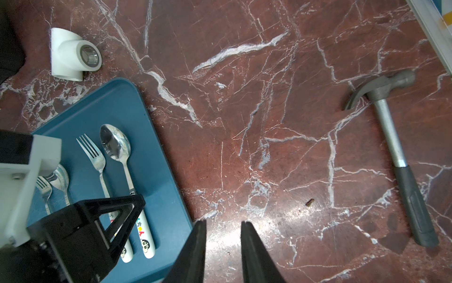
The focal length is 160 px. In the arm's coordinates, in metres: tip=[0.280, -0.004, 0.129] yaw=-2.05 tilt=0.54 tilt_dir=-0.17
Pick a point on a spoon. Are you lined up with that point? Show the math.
Spoon: pixel (113, 139)
Going straight down, the gripper lands at: (239, 185)
Gap right in the picture ≈ -0.173 m
Gap up in the picture ≈ 0.055 m
Picture right, in the arm's axes = (cos(yaw), sin(yaw)) = (cos(-2.05), sin(-2.05)) = (-0.461, -0.887)
Picture up, in the arm's axes = (-sin(yaw), cos(yaw)) = (0.887, -0.461)
Move = gap right × picture right + gap up × picture up = -0.173 × (-0.461, -0.887) + 0.055 × (0.887, -0.461) = (0.129, 0.128) m
Target = tip + move = (0.280, -0.004) + (0.129, 0.128) = (0.409, 0.124) m
Distance to move = √(0.129² + 0.128²) = 0.182 m
Lined up (within 0.02 m)? 0.182 ≥ 0.02, so no
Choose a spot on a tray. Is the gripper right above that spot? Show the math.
Tray: pixel (113, 105)
Going straight down, the gripper lands at: (239, 185)
Gap right in the picture ≈ -0.191 m
Gap up in the picture ≈ 0.106 m
Picture right, in the arm's axes = (cos(yaw), sin(yaw)) = (cos(-2.05), sin(-2.05)) = (-0.461, -0.887)
Picture up, in the arm's axes = (-sin(yaw), cos(yaw)) = (0.887, -0.461)
Move = gap right × picture right + gap up × picture up = -0.191 × (-0.461, -0.887) + 0.106 × (0.887, -0.461) = (0.182, 0.121) m
Target = tip + move = (0.280, -0.004) + (0.182, 0.121) = (0.462, 0.117) m
Distance to move = √(0.182² + 0.121²) = 0.219 m
Lined up (within 0.02 m)? 0.219 ≥ 0.02, so no
